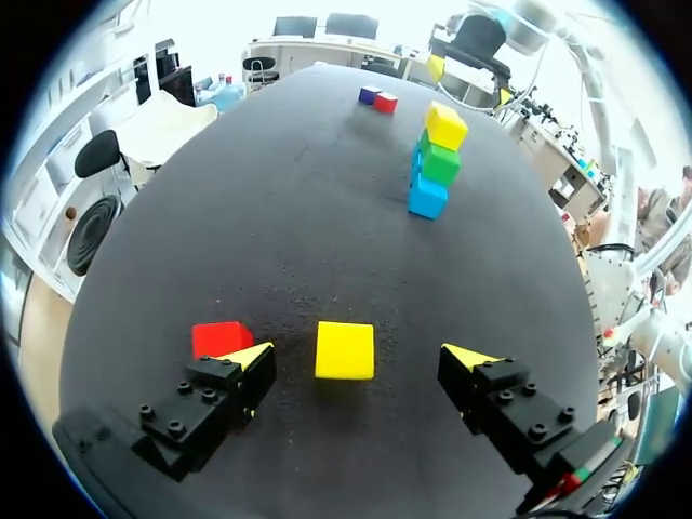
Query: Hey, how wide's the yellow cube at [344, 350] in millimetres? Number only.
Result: 31
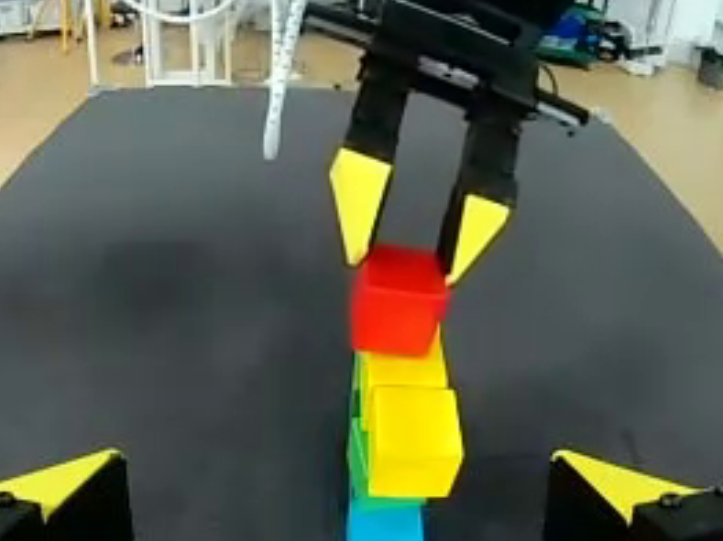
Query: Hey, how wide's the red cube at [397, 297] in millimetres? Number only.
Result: 34
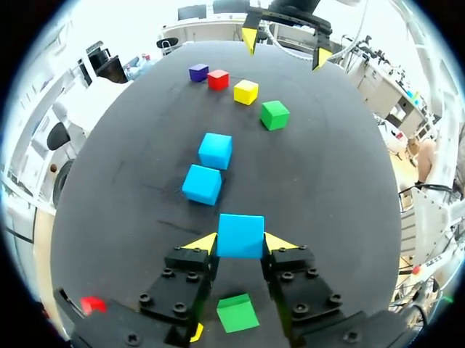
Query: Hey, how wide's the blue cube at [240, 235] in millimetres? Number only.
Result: 31
